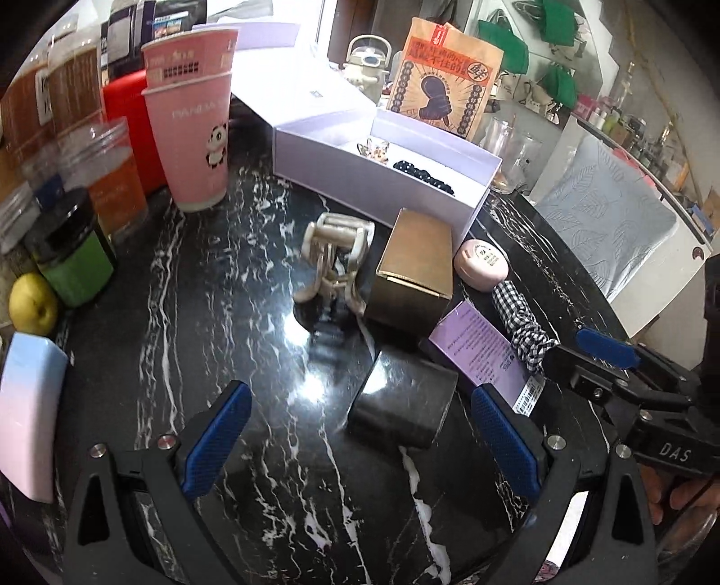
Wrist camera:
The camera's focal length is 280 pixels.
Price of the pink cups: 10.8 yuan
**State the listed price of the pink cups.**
10.8 yuan

**Please report the distance between the lens and the spot at column 551, row 293. In metres, please. Round it.**
0.25

**Has the lilac flat box at pixel column 477, row 356 got more than 0.25 m of space between it and the camera? Yes or no?**
no

**How far away does the black marbled box at pixel column 403, row 398 sit from the point where this was shot in metres? Round it.**
0.12

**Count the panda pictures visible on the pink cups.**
There is one panda picture.

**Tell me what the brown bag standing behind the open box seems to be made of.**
Paper

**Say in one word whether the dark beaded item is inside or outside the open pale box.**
Inside

**Is the checked scrunchie at pixel column 524, row 324 at a shallower depth than the open lilac gift box at pixel column 387, row 198? Yes or no?**
yes

